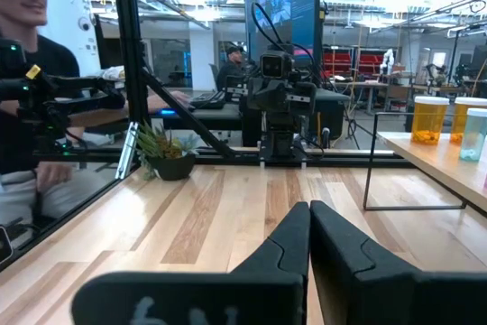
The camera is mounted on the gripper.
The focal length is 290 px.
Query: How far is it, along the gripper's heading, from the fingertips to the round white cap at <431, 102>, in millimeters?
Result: 377 millimeters
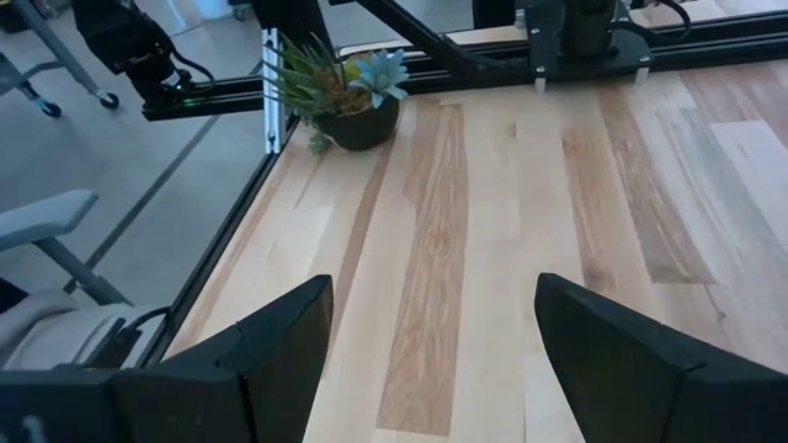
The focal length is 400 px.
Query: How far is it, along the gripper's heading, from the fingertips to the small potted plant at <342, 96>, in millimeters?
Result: 320 millimeters
